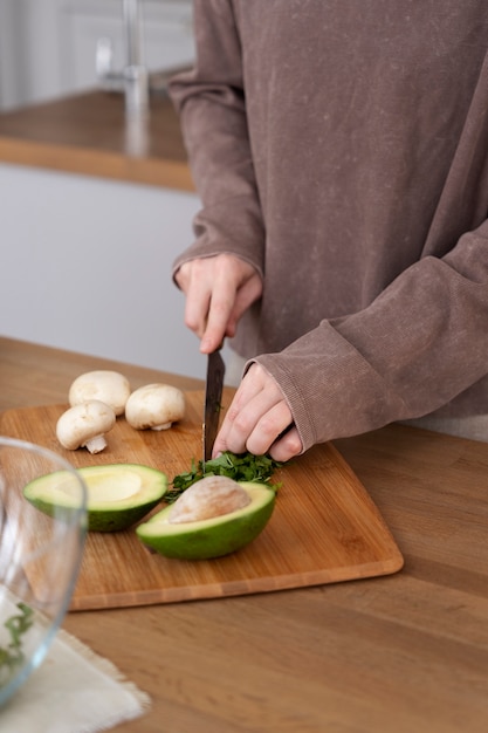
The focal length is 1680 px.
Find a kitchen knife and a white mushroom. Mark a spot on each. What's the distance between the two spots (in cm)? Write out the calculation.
Kitchen knife: at (212, 402), depth ~ 136.7 cm
White mushroom: at (101, 389), depth ~ 138.7 cm
Gap across the image ~ 9.3 cm
Depth gap = 138.7 - 136.7 = 2.0 cm
Distance = sqrt(gap across the image**2 + depth gap**2) = sqrt(9.3**2 + 2.0**2) = 9.5 cm
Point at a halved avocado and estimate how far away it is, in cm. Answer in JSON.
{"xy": [103, 493], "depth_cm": 122.0}
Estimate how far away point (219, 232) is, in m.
1.55
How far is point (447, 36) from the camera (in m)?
1.39
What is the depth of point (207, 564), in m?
1.17
